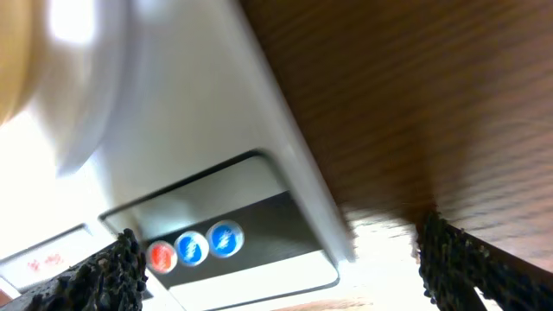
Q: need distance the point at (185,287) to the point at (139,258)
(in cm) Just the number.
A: 2.6
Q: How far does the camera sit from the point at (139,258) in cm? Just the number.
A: 9.0
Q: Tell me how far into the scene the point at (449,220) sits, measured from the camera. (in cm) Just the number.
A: 9.4
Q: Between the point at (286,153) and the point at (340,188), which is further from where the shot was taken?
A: point at (340,188)
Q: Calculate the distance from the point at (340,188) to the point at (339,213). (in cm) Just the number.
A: 1.0
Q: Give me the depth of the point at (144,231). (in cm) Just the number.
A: 9.7
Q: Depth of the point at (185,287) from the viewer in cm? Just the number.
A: 10.7
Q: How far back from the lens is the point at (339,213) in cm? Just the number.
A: 10.1
